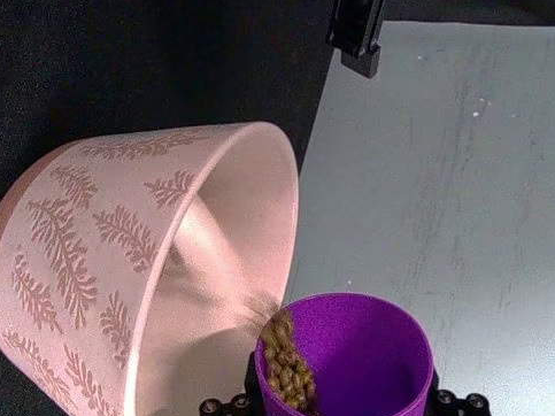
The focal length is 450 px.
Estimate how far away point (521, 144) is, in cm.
73.9
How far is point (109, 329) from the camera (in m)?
0.120
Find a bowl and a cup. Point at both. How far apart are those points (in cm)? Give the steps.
Bowl: at (114, 257), depth: about 12.4 cm
Cup: at (354, 377), depth: about 16.7 cm
Offset across the image: about 8.6 cm
Depth offset = 16.7 - 12.4 = 4.3 cm
Straight-line distance = sqrt(offset across the image^2 + depth offset^2) = sqrt(8.6^2 + 4.3^2) = 9.6 cm
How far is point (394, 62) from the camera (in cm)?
81.4
